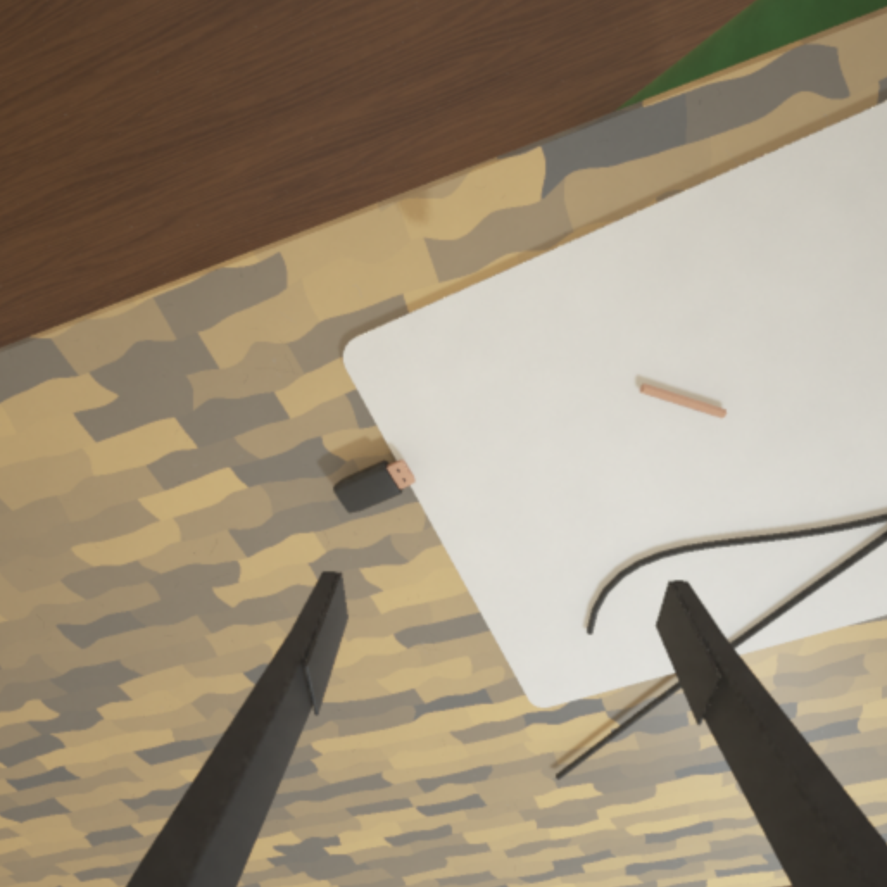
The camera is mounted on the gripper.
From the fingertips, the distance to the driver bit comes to 135 millimetres.
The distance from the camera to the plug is 234 millimetres.
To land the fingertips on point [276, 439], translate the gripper 111 millimetres left, 9 millimetres up and 99 millimetres forward.
